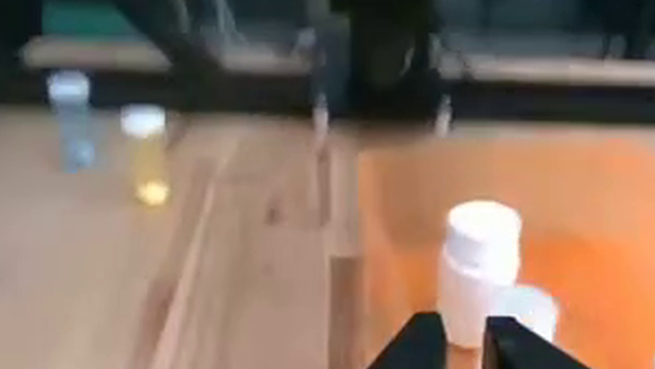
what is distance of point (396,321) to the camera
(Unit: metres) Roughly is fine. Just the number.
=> 0.39
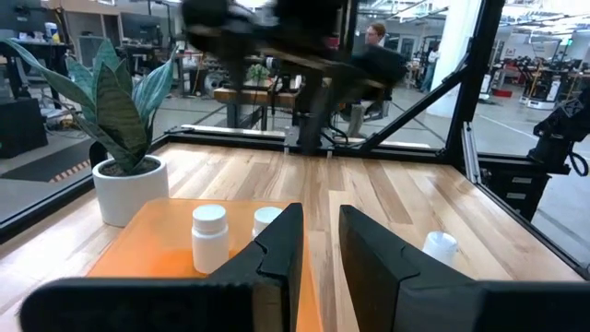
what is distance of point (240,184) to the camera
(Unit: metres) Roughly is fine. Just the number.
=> 0.56
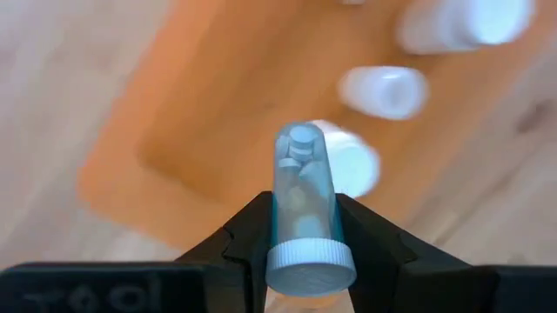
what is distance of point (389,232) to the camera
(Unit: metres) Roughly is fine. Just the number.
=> 0.07
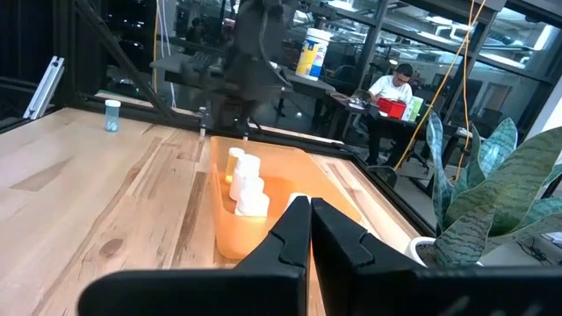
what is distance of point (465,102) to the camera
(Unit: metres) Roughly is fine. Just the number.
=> 3.51
